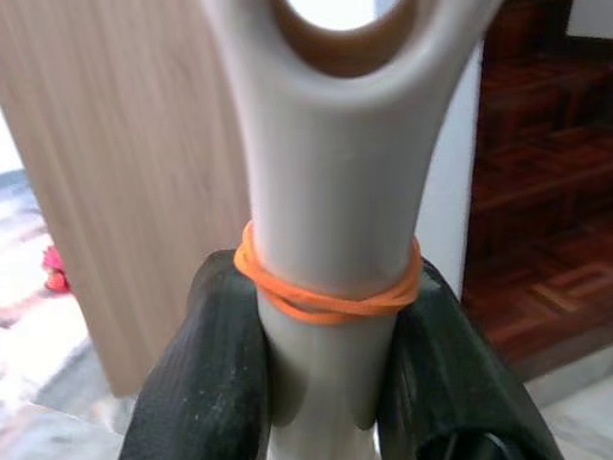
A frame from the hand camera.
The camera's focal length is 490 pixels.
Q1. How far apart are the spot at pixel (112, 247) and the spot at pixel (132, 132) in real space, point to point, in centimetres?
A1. Just about 23.9 cm.

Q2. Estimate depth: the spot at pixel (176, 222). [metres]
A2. Its depth is about 0.993 m.

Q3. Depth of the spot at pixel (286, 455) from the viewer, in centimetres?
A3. Roughly 8.4 cm from the viewpoint.

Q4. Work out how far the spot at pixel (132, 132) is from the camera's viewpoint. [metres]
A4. The spot at pixel (132, 132) sits about 0.891 m away.

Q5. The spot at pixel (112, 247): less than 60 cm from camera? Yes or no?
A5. no

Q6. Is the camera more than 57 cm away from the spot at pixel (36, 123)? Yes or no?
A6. yes

